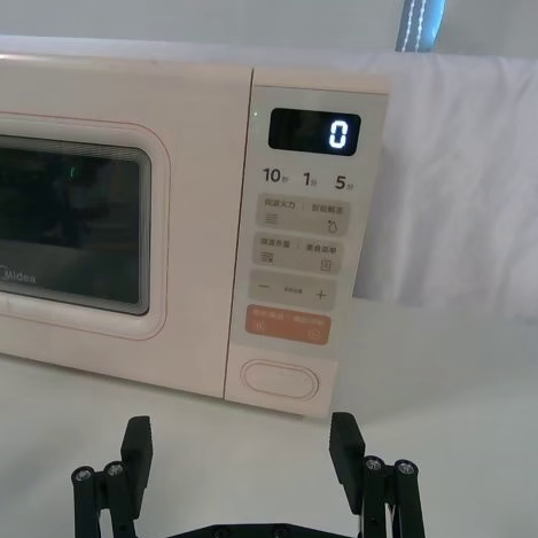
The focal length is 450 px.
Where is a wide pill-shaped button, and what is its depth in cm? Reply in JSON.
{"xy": [278, 379], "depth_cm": 33.9}
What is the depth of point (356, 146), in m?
0.271
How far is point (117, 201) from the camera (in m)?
0.322
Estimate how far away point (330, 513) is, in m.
0.286
